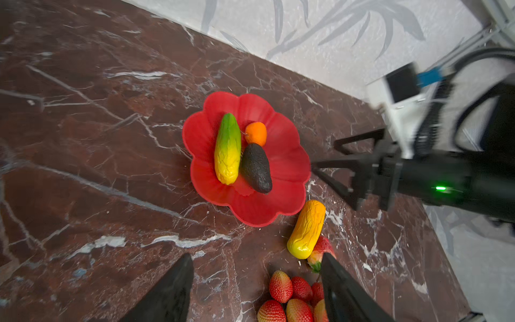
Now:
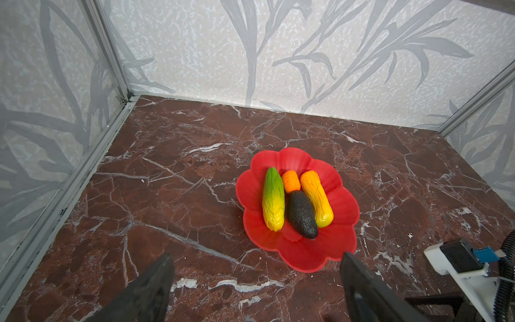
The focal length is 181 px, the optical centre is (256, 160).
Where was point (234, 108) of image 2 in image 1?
[186, 30]
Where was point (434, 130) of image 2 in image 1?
[376, 105]
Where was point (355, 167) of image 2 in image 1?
[311, 128]
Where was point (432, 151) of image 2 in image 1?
[371, 124]
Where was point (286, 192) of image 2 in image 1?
[244, 144]
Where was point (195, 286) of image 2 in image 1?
[122, 244]
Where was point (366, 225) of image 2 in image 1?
[312, 183]
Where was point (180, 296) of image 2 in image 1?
[101, 257]
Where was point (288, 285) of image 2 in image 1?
[236, 238]
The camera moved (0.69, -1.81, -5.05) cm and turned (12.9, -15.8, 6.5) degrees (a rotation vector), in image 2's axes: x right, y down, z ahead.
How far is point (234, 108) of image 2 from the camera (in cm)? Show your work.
Match in image 1: (186, 30)
Lens distortion: small, but non-square pixels can throw off triangulation
Estimated depth ≈ 59.2 cm
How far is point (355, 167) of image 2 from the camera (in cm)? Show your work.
Match in image 1: (311, 128)
Lens distortion: small
With the camera's turn undone = (311, 128) rotated by (-12.9, 15.8, -6.5) degrees = (368, 158)
Shift in x = 368 - 355 = 13 px
Pixels from centre = 368 - 256 = 112 px
Depth = (focal length * move right - pixels from centre * move ahead) / shift = (181 * 0.69 - 112 * (-5.05)) / 13 = (124.89 - (-565.6)) / 13 = 690.49 / 13 = 53.1 cm
